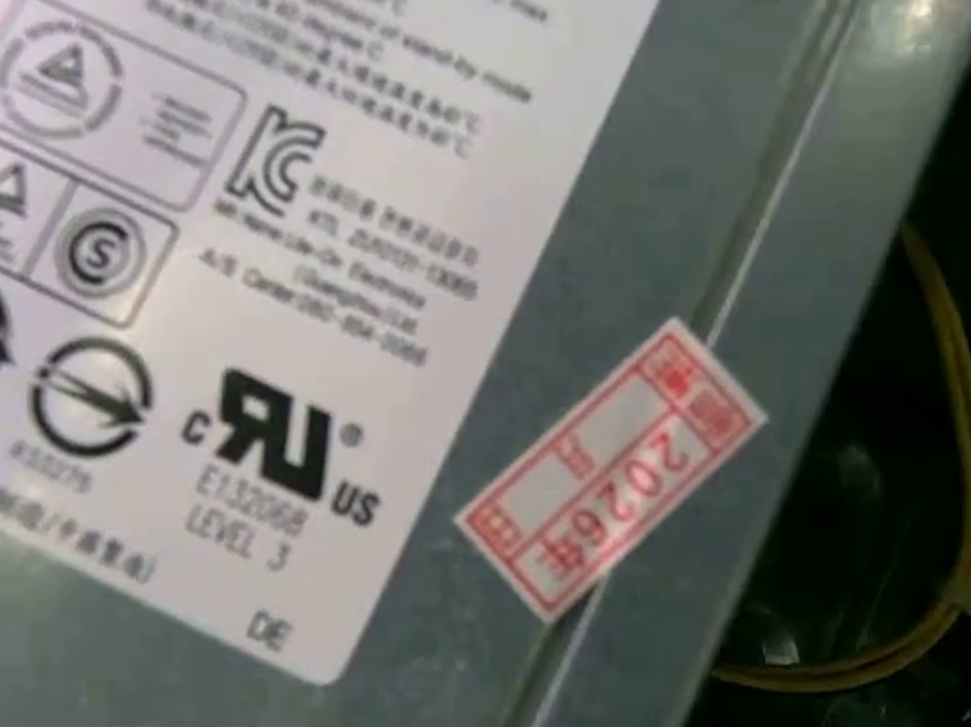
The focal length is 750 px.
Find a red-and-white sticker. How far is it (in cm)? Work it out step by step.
Location: (608, 469)
Edges: (502, 571), (722, 368)
Size in pixels = sqrt((722 - 502)^2 + (571 - 368)^2) = 299 px
Real size ≈ 1.5 cm
Distance = focal length * real size / size in pixels = 750 * 1.5 / 299 = 3.8 cm
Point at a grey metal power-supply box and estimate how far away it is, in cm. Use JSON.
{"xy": [40, 716], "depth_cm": 3.5}
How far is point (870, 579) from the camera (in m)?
0.19
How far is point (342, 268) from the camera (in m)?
0.04
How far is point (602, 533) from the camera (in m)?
0.04
